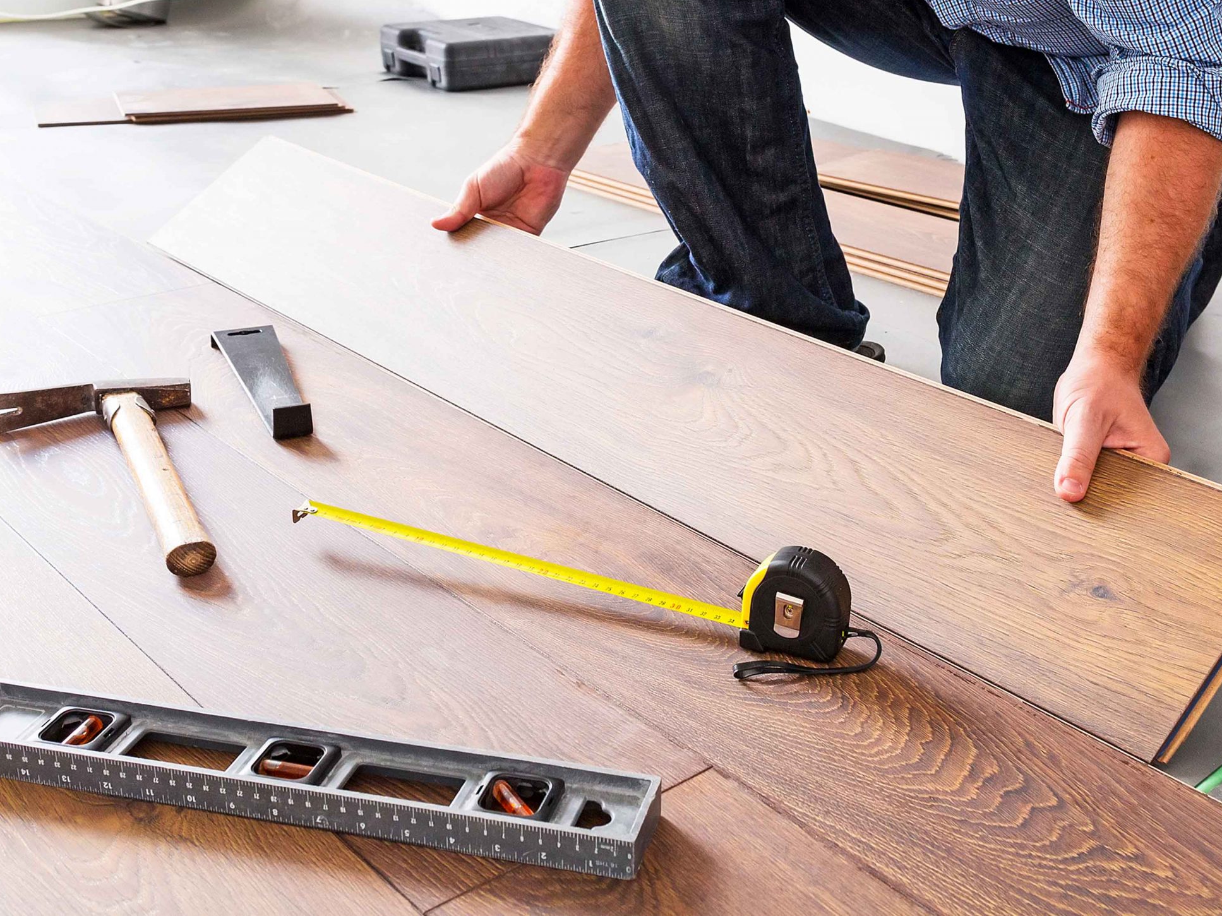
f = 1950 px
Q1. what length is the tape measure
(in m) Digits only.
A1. 0.42

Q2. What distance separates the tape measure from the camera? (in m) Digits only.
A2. 1.36

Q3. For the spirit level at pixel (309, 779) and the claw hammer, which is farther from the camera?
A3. claw hammer

